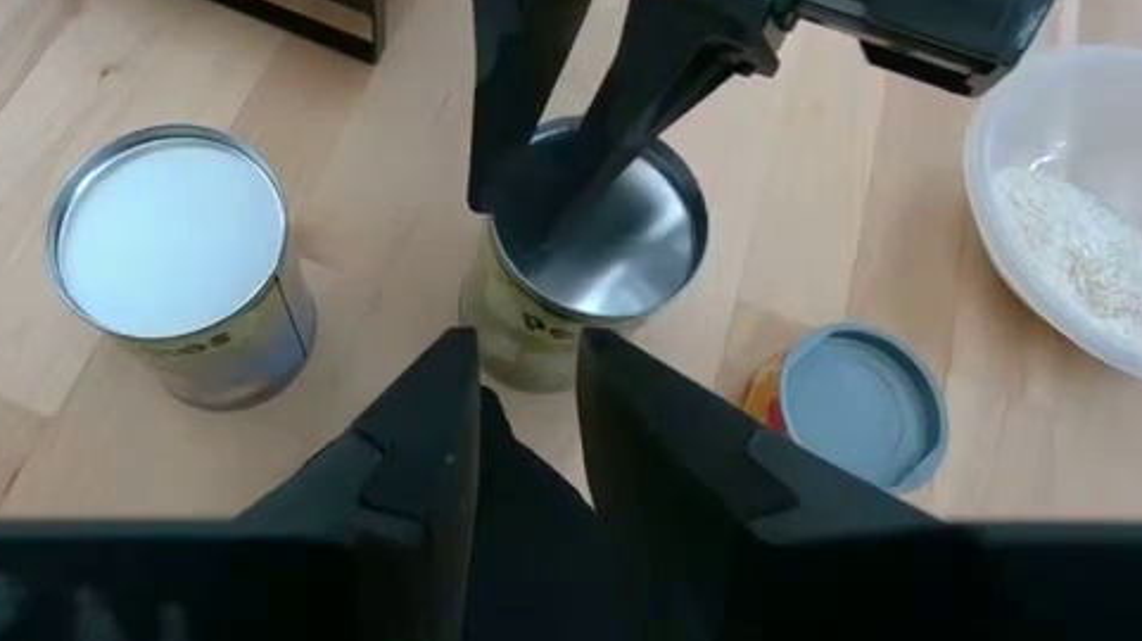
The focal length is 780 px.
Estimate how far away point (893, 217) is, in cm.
35.6
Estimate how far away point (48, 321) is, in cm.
30.3
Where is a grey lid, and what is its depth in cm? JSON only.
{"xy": [863, 402], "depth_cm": 29.1}
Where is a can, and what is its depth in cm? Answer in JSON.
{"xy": [169, 248], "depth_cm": 22.3}
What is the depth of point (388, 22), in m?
0.375
